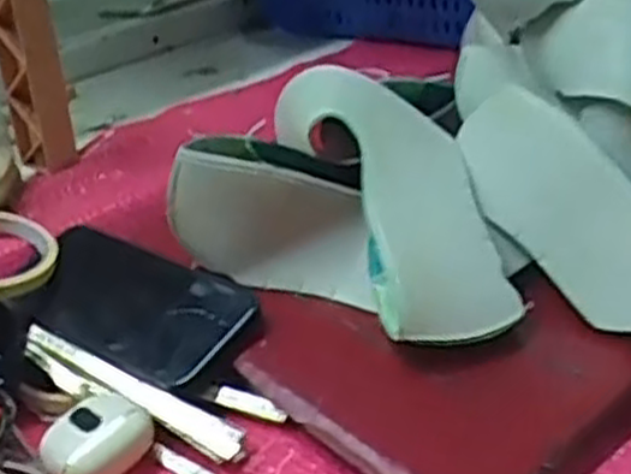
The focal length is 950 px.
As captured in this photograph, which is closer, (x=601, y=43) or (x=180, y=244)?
(x=601, y=43)

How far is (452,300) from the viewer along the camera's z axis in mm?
523

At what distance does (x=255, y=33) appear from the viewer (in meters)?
1.071

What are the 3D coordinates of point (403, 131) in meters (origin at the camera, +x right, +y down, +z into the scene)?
(0.057, -0.068, 0.622)

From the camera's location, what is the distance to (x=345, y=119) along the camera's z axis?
1.981 feet

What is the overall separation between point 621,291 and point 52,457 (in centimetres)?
32.5

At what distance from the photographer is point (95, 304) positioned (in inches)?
22.02

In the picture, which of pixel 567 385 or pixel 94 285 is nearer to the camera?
pixel 567 385

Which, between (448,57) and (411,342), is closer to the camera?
(411,342)

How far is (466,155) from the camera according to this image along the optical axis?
0.604 m

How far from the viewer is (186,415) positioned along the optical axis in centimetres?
48.5

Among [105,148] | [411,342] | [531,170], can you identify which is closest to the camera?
[411,342]

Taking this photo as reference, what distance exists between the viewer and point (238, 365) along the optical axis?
52.0cm

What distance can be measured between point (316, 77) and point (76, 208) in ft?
0.638

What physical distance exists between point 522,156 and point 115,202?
28.1 cm

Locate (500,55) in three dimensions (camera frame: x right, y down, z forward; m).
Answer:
(0.127, -0.124, 0.662)

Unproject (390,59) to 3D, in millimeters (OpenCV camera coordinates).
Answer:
(67, -159, 860)

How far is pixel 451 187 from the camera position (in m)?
0.599

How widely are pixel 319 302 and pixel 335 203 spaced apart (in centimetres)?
5.9

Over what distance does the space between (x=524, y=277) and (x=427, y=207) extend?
70 millimetres

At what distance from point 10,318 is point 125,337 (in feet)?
0.230

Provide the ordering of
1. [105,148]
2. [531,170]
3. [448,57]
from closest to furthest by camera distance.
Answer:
[531,170]
[105,148]
[448,57]

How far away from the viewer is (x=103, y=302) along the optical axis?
1.830 feet
